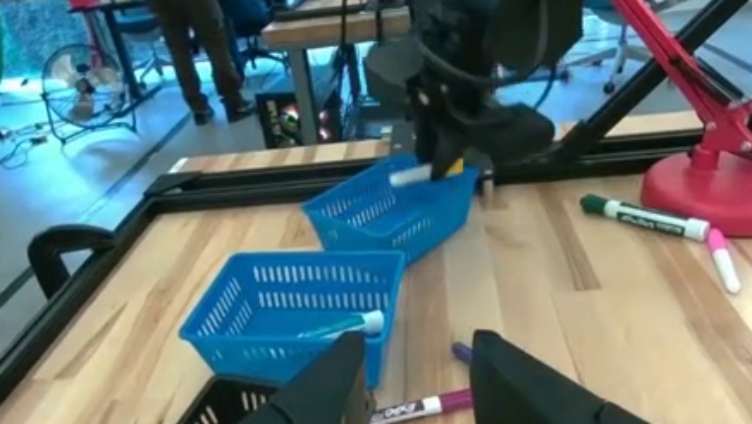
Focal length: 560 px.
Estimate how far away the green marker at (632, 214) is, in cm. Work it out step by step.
Physical size ≈ 12.1 cm
Endpoints: (580, 202), (707, 232)
Size in pixels = √((707 − 580)² + (232 − 202)²) = 130 px
Depth = focal length × physical size ÷ size in pixels = 560 × 12.1 ÷ 130 = 52.1 cm
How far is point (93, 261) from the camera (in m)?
0.601
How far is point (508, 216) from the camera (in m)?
0.596
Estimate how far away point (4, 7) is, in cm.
442.9
